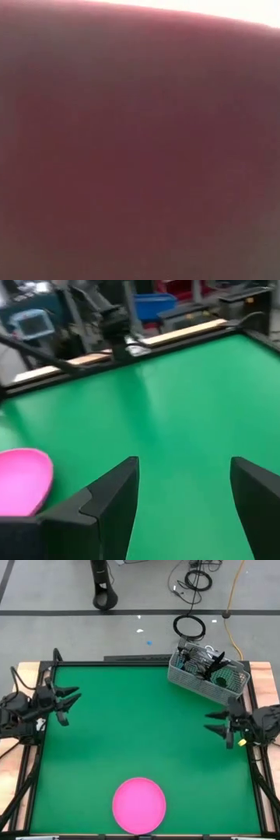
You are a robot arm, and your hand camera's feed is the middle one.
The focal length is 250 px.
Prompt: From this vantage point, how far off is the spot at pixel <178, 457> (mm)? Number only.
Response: 397

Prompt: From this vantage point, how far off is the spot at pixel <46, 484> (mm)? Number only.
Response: 396

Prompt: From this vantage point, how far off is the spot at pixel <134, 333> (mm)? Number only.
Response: 801

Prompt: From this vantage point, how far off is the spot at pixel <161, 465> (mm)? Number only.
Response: 394

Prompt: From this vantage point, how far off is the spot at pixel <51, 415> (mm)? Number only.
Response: 604

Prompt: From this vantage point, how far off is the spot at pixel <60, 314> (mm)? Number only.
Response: 2549

